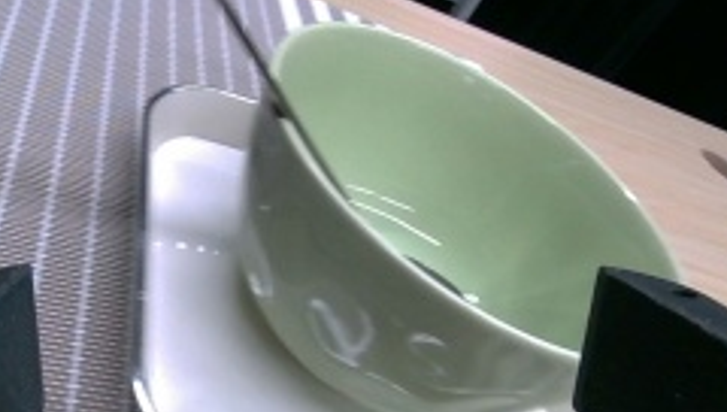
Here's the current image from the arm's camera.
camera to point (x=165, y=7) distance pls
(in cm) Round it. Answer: roughly 30 centimeters
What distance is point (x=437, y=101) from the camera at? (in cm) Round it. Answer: roughly 22 centimeters
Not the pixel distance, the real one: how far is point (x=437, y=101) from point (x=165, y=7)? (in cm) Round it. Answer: roughly 15 centimeters
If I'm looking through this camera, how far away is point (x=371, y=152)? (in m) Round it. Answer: roughly 0.22 meters
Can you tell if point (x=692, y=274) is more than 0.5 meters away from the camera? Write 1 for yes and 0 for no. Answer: 0
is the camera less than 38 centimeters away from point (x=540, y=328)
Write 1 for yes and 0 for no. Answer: 1
